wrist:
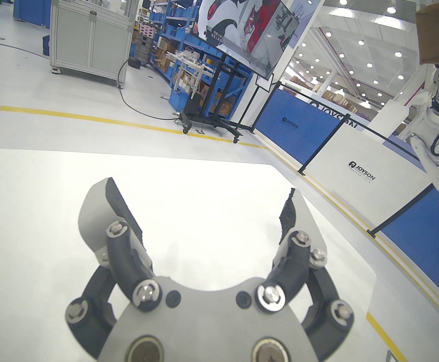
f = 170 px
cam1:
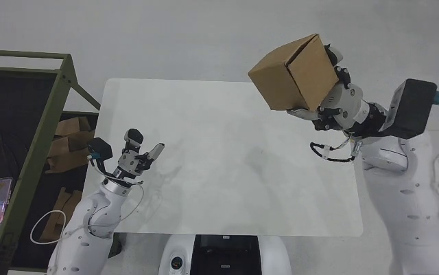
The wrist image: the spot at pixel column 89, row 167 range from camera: 0.3 m
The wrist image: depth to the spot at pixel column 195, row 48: 3.1 m
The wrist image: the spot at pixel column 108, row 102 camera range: 2.0 m
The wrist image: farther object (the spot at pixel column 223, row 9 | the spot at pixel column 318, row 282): The spot at pixel column 223, row 9
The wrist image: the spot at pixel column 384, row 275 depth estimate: 1.7 m
